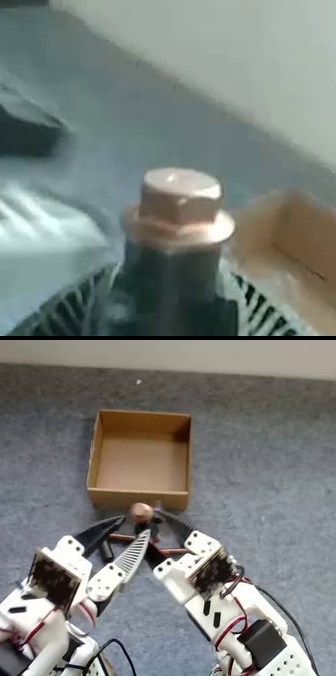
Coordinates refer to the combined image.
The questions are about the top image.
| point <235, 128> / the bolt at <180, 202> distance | 0.472 metres |
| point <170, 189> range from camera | 0.103 metres |
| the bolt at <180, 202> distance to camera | 0.102 metres |
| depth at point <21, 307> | 0.333 metres |
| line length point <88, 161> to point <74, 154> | 0.013 metres |
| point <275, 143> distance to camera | 0.558 metres |
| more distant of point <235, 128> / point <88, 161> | Point <235, 128> |
